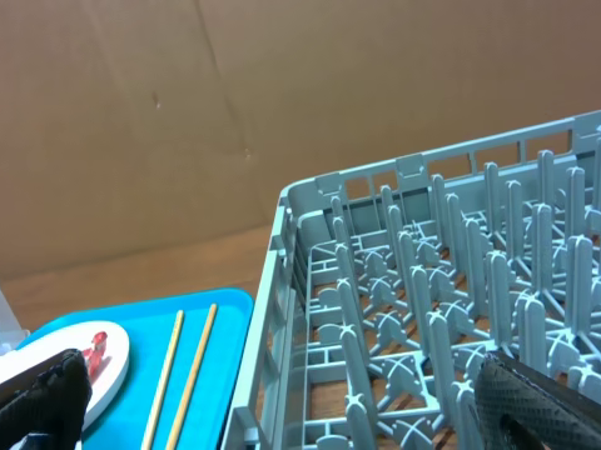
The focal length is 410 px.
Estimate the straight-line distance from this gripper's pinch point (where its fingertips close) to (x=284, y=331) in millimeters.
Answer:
210

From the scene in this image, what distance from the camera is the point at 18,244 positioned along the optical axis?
70.4 cm

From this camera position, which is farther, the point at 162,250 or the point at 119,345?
the point at 162,250

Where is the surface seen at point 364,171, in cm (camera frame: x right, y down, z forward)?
(7.3, -6.1, 46.7)

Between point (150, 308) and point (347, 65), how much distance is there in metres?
0.393

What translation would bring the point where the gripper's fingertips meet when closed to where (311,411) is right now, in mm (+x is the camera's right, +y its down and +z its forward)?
(13, 108, 214)

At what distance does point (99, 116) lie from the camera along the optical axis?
0.581m

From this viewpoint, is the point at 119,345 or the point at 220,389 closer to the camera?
the point at 220,389

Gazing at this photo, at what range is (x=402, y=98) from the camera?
0.541 meters

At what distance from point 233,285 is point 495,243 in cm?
30.1

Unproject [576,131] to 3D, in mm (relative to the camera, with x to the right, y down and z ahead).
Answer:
(291, -98, 439)

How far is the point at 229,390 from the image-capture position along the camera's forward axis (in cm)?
33.6

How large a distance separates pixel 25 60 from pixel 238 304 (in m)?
0.465

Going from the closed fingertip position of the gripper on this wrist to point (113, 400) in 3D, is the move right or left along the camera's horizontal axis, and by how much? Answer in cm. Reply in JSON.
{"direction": "left", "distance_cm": 17.0}

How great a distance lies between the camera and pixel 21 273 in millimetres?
735

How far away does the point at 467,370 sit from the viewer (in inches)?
10.90

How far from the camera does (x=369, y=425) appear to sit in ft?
0.650

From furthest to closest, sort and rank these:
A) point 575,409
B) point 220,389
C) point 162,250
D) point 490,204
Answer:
point 162,250
point 490,204
point 220,389
point 575,409

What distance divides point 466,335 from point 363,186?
241 mm

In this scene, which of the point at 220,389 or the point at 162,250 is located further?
the point at 162,250

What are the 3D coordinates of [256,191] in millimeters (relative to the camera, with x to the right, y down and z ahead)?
(-69, -51, 619)

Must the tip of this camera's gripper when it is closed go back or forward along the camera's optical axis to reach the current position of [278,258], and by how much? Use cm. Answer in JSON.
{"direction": "forward", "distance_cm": 24.5}

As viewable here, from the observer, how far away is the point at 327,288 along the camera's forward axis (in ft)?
1.457

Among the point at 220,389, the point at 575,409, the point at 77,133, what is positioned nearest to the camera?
the point at 575,409

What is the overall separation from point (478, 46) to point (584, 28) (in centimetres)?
11.7

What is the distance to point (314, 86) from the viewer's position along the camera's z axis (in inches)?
21.32

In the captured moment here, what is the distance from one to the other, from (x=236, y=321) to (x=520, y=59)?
0.465 metres
